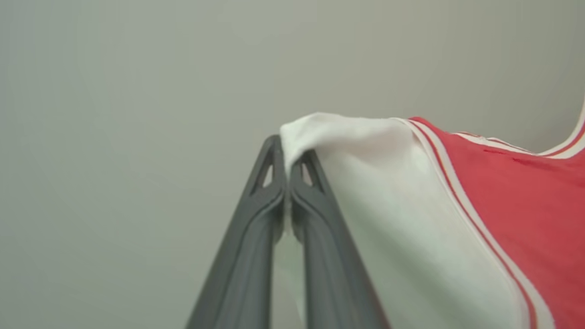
Depth to point [111, 213], please. Give it in centimetres. Tell me briefly.
It's roughly 32.2 centimeters from the lens.
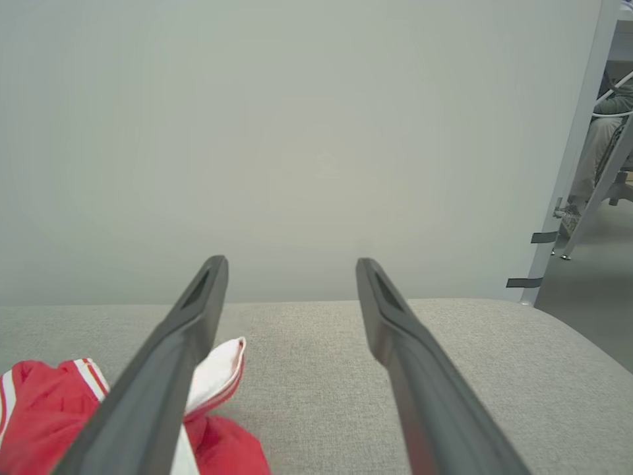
Depth to point [18, 448], please. Give it in centimetres. Tell me briefly.
It's roughly 19.4 centimeters from the lens.
